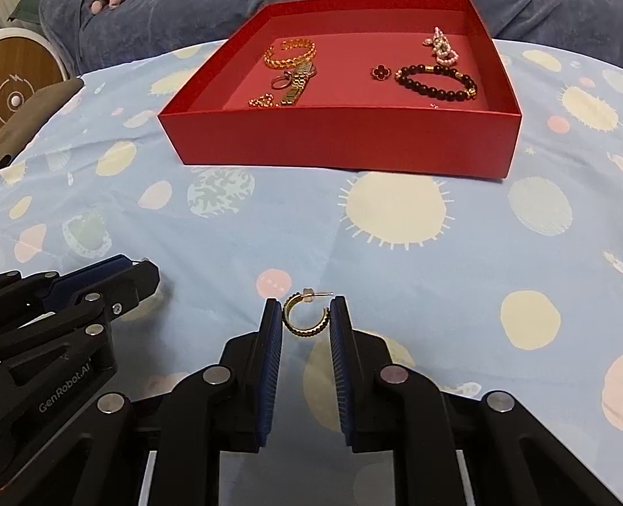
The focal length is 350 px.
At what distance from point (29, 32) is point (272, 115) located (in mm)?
1242

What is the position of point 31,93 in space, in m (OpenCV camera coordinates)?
(-0.936, -0.500, 0.802)

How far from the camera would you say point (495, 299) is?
16.2cm

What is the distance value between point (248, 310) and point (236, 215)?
6.9 centimetres

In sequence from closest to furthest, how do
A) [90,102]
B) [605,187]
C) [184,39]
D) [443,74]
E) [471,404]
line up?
[471,404], [605,187], [443,74], [90,102], [184,39]

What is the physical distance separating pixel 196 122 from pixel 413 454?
228 millimetres

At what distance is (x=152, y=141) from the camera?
0.289 metres

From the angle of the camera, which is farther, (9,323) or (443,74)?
(443,74)

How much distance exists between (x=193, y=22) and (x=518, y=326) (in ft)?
3.221

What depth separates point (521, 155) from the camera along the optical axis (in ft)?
0.694

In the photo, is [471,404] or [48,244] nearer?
[471,404]

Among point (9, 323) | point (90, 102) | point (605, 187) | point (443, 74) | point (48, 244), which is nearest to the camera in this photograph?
point (9, 323)

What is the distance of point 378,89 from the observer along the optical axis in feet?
0.904

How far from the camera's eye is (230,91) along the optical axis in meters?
0.308

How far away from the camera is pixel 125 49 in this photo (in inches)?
33.24

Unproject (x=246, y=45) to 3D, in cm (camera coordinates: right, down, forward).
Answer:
(-6.8, -21.5, 31.8)

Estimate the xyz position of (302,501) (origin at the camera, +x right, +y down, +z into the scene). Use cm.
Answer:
(-0.3, 10.8, 12.5)

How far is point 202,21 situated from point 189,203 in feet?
2.604

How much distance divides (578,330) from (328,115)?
7.28 inches

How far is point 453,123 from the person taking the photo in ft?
0.569

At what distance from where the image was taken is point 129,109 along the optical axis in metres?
0.337

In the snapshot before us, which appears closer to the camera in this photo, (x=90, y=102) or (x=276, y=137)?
(x=276, y=137)

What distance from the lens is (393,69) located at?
29.2 centimetres
